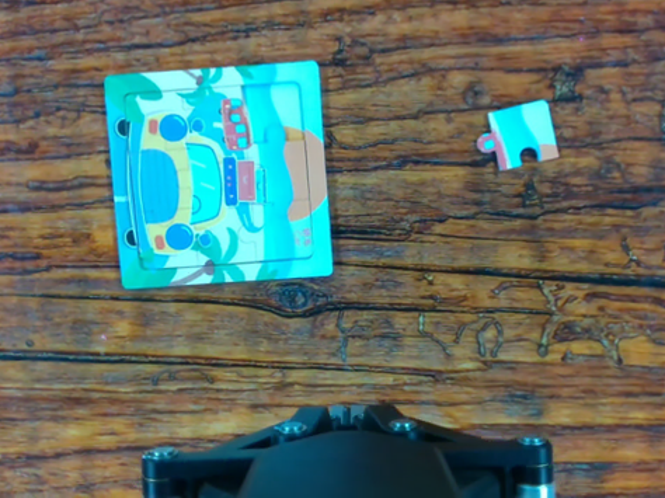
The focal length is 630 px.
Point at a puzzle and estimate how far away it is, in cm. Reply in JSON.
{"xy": [522, 131], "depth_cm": 43.5}
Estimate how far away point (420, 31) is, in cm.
43.6
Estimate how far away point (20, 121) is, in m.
0.448
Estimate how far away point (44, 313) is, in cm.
45.3
